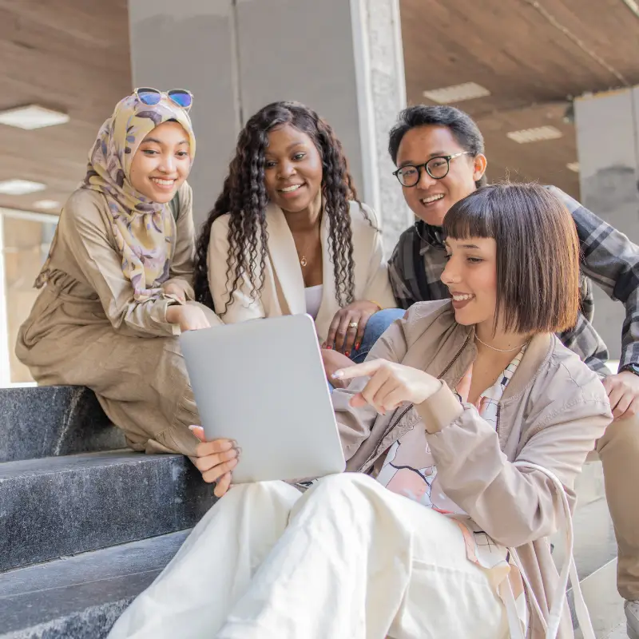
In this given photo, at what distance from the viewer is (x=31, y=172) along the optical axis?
953 centimetres

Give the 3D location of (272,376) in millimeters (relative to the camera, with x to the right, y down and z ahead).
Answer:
(-77, 94, 1310)

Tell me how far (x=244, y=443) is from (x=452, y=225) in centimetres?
60

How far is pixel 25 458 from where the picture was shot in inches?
92.6

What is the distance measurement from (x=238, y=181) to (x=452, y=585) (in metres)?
1.68

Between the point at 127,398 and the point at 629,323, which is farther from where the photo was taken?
the point at 127,398

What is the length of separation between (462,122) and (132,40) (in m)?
2.46

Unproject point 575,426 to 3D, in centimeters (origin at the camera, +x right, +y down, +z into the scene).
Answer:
(46, 19, 144)

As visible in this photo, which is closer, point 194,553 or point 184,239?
point 194,553

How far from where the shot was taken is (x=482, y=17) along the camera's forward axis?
6410 mm

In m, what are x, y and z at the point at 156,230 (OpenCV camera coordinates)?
(-0.53, -0.29, 2.57)

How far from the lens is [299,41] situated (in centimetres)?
385

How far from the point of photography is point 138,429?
2486 mm

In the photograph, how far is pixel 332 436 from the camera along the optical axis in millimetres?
1324

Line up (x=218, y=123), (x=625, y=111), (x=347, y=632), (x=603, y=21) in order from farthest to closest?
1. (x=625, y=111)
2. (x=603, y=21)
3. (x=218, y=123)
4. (x=347, y=632)

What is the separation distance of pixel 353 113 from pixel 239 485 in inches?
104

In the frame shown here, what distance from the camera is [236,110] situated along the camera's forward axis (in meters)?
4.00

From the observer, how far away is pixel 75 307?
2.59 m

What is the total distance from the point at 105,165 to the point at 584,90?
6.92 metres

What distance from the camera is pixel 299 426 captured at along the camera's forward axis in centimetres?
133

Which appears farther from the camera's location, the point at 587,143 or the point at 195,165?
the point at 587,143

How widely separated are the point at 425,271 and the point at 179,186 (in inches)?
33.7

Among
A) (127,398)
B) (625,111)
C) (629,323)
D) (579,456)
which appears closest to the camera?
(579,456)
